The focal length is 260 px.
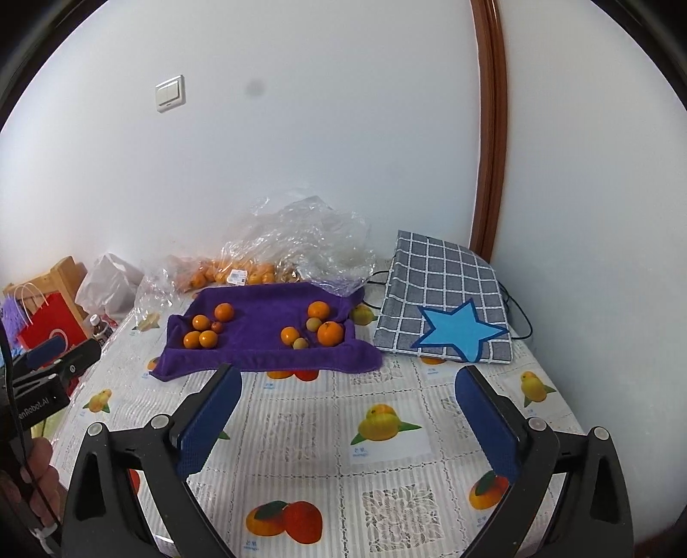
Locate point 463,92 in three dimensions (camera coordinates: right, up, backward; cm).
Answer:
(28.4, 49.1, -46.7)

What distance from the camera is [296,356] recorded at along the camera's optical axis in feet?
1.246

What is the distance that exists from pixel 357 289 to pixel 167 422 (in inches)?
17.62

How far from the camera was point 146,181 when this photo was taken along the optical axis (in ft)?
1.758

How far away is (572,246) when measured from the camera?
347 mm

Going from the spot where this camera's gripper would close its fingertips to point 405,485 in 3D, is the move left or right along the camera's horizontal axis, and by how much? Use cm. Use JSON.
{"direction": "right", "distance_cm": 6.2}

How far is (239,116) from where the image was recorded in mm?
487

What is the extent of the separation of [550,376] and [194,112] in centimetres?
100.7

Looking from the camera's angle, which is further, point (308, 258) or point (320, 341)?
point (308, 258)

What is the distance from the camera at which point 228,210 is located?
2.034 ft

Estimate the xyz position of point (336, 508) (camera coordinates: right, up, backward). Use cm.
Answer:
(-1.3, -23.0, -21.2)

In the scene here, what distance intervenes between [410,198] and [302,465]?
2.026 ft

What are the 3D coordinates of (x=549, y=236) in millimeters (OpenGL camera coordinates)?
(405, 112, -412)

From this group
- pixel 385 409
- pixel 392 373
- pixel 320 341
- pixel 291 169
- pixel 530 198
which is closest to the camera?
pixel 385 409

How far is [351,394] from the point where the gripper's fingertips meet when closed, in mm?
245

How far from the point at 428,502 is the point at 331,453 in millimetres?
128

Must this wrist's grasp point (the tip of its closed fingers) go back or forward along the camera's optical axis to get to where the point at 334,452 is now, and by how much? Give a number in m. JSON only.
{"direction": "forward", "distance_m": 0.142}

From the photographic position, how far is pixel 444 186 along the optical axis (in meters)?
0.616

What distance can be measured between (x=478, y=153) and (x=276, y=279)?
60.8 centimetres

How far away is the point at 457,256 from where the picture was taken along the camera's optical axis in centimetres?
55.9

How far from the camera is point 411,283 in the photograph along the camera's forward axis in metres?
0.518

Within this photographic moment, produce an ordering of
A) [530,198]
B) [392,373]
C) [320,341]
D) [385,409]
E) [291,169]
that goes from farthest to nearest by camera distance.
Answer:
[291,169] → [530,198] → [320,341] → [392,373] → [385,409]

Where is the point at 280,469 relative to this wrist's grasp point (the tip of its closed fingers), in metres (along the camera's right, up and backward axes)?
(-0.080, -0.170, -0.121)

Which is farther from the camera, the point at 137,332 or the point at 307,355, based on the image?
the point at 137,332

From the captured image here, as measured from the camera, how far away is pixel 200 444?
2.68 inches

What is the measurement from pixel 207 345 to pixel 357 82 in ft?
2.072

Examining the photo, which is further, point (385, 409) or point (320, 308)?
point (320, 308)
